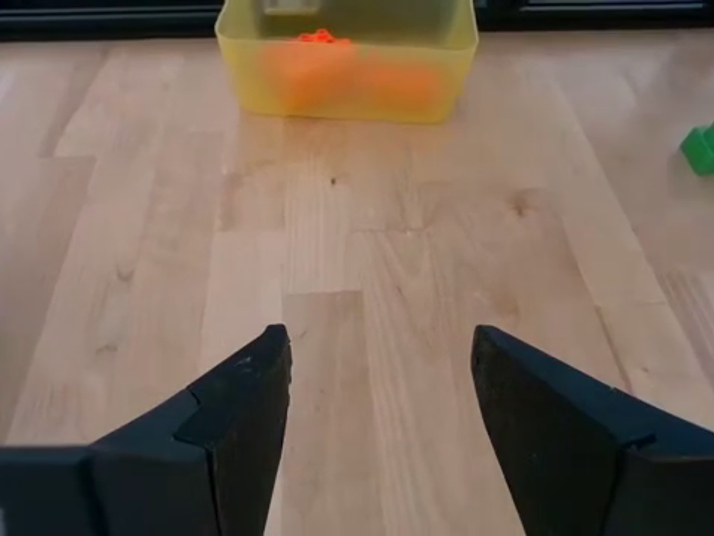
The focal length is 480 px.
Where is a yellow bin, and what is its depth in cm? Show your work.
Location: (327, 58)
Opposite edges: (225, 61), (470, 61)
Size in the image = 470 - 225 = 245 px
Physical size ≈ 17.2 cm
Depth = focal length · physical size / size in the image = 480 · 17.2 / 245 = 33.7 cm
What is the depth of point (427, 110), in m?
0.365
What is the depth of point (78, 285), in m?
0.293
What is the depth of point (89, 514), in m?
0.037
